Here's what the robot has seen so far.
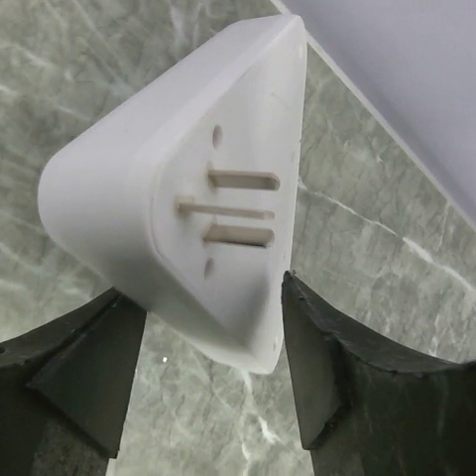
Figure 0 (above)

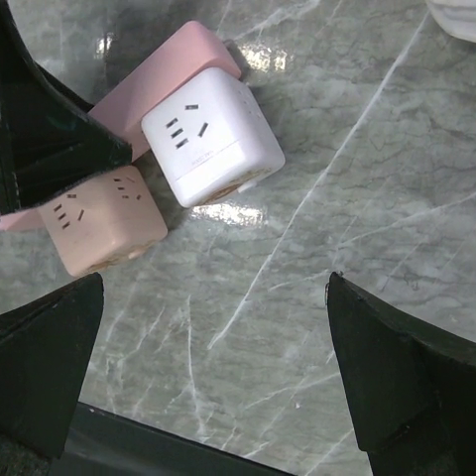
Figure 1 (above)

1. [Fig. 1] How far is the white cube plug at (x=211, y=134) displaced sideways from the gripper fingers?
Left by 0.3 centimeters
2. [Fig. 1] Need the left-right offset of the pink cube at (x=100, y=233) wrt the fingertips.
Left by 7.3 centimeters
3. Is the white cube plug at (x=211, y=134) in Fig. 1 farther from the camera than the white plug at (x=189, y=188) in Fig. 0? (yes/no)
Yes
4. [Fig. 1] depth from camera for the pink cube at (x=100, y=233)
Around 23.9 centimeters
